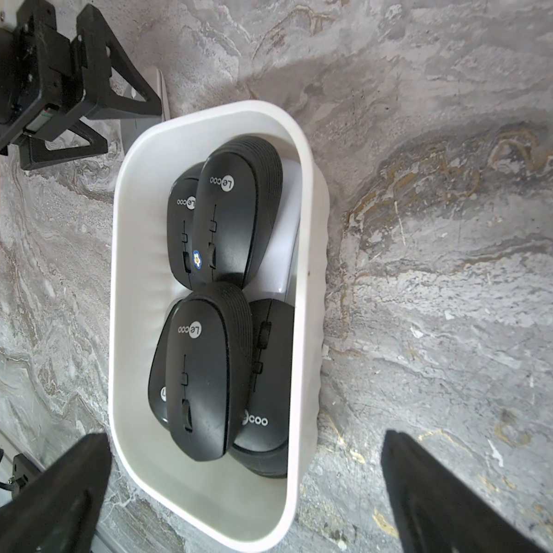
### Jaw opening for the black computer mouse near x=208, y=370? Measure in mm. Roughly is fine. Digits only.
54

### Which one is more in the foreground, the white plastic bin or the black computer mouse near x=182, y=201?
white plastic bin

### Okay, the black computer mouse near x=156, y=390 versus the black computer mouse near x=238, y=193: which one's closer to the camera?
black computer mouse near x=238, y=193

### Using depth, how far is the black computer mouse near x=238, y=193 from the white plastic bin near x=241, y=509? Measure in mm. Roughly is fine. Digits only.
187

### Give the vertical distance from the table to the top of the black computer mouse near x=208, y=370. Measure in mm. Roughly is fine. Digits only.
82

